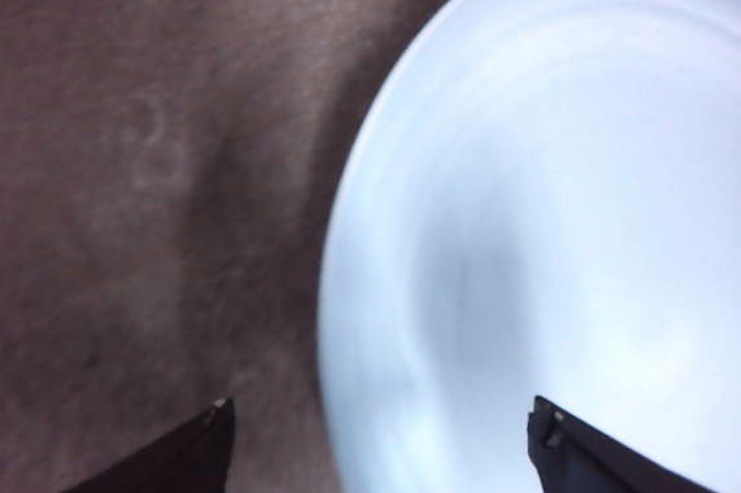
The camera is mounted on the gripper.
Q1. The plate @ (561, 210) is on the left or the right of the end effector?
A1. Right.

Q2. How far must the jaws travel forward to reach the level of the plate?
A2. About 5.1 centimetres.

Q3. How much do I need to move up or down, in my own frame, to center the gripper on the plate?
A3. Up by 3.7 centimetres.

